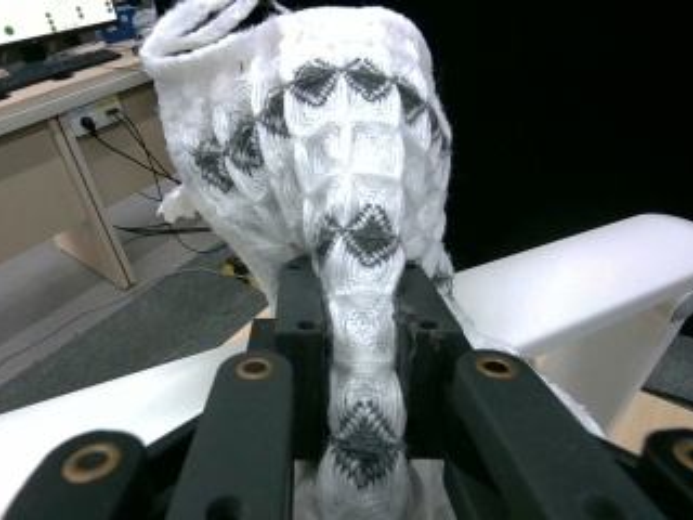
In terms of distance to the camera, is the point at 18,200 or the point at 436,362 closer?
the point at 436,362

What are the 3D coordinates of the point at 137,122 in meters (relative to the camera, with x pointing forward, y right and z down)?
(1.526, -0.701, -0.462)

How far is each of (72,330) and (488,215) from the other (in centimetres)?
140.3

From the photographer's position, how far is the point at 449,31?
1017mm

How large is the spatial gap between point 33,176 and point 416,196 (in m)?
1.584

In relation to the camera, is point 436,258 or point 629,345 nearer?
point 436,258

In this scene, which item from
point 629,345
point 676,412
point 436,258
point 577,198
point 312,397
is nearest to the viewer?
point 312,397

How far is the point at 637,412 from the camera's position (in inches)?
18.24

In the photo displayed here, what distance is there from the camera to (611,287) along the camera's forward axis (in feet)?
0.523

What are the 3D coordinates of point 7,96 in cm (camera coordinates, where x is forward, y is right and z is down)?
(128.8, -98.5, -47.6)

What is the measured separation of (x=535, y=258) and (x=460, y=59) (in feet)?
3.232

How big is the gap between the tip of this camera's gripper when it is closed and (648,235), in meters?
0.137

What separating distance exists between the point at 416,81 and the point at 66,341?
175.1 cm

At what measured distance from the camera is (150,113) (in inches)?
61.05

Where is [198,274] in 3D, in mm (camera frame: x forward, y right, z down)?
(1768, -570, 54)

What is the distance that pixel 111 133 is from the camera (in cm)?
147.4

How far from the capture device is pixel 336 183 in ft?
0.295

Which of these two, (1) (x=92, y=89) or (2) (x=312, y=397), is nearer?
(2) (x=312, y=397)

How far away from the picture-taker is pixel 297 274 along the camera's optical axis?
0.312 feet

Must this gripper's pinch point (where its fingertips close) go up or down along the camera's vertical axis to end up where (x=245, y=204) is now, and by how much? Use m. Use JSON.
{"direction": "up", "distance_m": 0.021}

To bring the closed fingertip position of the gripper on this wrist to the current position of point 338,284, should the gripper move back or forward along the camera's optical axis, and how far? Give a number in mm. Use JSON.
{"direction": "back", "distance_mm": 28}

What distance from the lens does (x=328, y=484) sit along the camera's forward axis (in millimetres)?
76

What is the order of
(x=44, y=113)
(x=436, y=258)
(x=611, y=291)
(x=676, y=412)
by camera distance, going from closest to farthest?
(x=436, y=258)
(x=611, y=291)
(x=676, y=412)
(x=44, y=113)

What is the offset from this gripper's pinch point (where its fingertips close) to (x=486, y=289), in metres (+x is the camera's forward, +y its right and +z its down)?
(0.044, 0.044, 0.002)

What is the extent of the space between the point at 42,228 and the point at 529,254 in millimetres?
1618

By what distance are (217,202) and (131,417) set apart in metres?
0.052

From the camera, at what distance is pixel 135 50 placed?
1.594m
